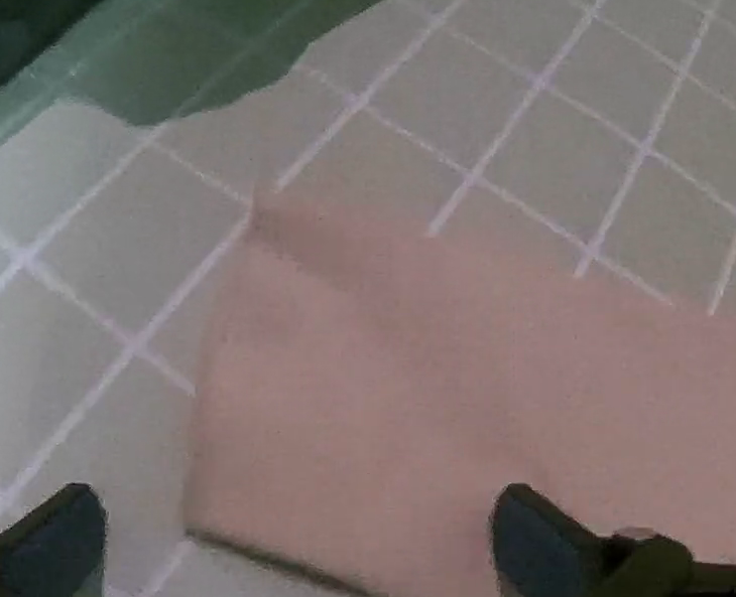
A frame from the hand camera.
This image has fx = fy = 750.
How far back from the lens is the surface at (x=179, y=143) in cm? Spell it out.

Twenty centimetres

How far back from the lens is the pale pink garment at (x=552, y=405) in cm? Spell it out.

Seventeen centimetres

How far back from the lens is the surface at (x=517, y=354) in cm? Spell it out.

Eighteen centimetres

